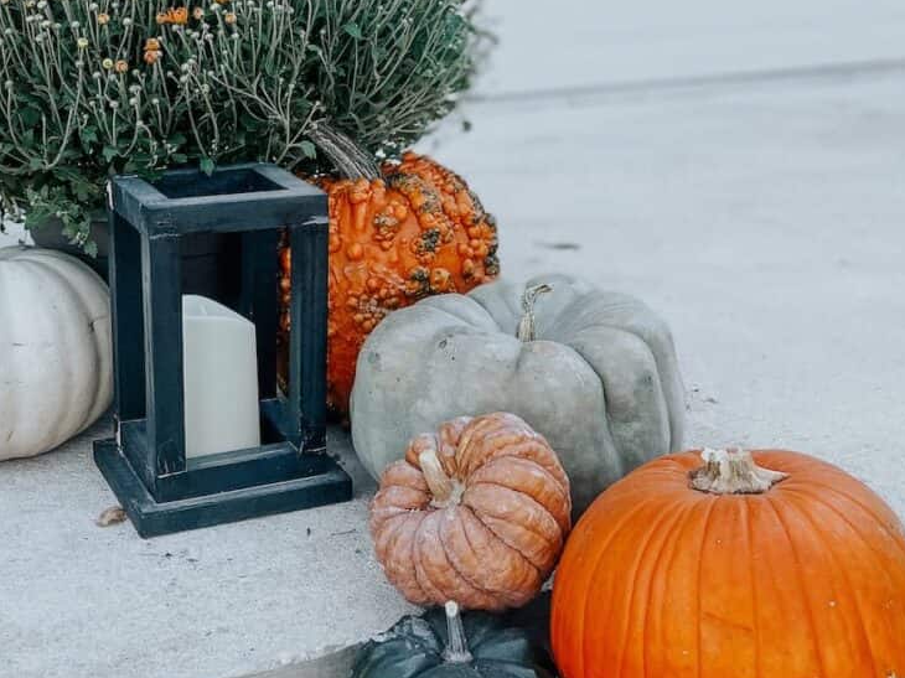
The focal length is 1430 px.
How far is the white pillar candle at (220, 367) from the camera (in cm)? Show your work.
Edges: (212, 299), (216, 456)
Real size: about 22.6 cm
Size in the image = sqrt((216 - 212)^2 + (456 - 299)^2) = 157 px
Distance from the camera = focal length * real size / size in the image = 1430 * 22.6 / 157 = 205.8 cm
